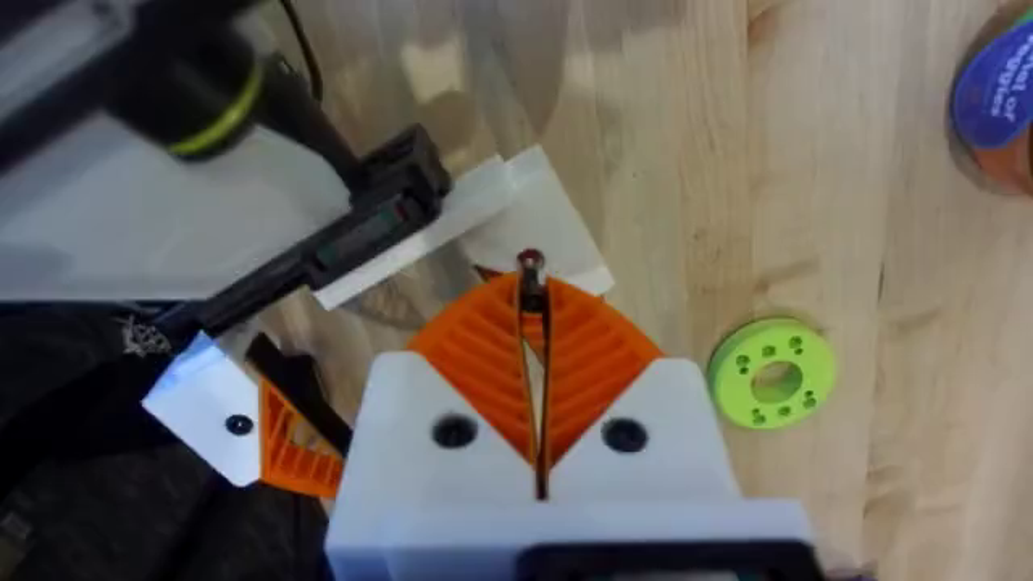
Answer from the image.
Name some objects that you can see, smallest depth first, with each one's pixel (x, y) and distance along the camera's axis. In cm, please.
1. white paper piece: [483, 191]; 18.8 cm
2. white paper piece: [541, 217]; 20.1 cm
3. jar with blue label: [991, 104]; 33.1 cm
4. lime green plastic ring: [769, 373]; 44.3 cm

